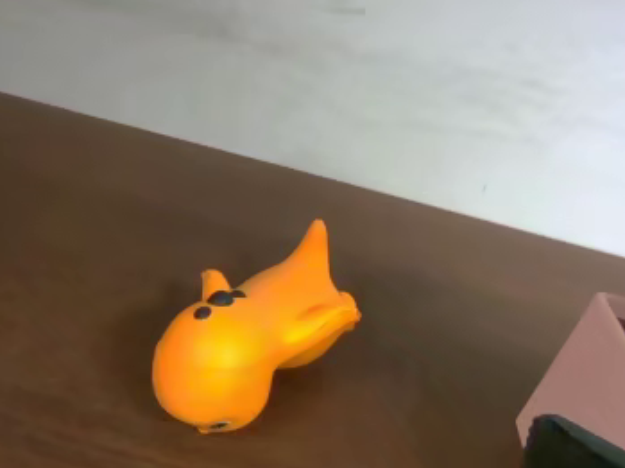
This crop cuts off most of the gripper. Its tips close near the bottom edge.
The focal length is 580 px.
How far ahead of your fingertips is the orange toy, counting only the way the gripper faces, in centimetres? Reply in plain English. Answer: The gripper's remaining advance to be level with the orange toy is 17.8cm.
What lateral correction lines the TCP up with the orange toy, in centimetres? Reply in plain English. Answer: The horizontal offset in the image from the tool tip to the orange toy is 0.4cm right.
